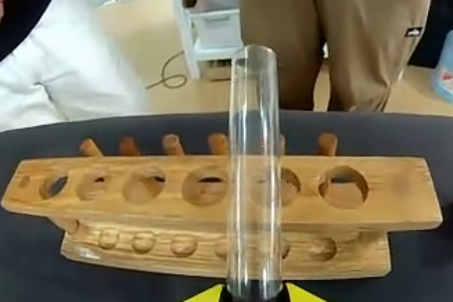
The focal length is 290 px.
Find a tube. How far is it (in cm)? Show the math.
Pixel: (255, 148)
Endpoints: (227, 269), (278, 269)
Apparent size = 278 − 227 = 51 px
Real size ≈ 1.8 cm
Distance = focal length × real size / apparent size = 290 × 1.8 / 51 = 10.2 cm
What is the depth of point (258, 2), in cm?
46.9
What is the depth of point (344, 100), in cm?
58.2
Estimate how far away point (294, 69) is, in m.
0.603
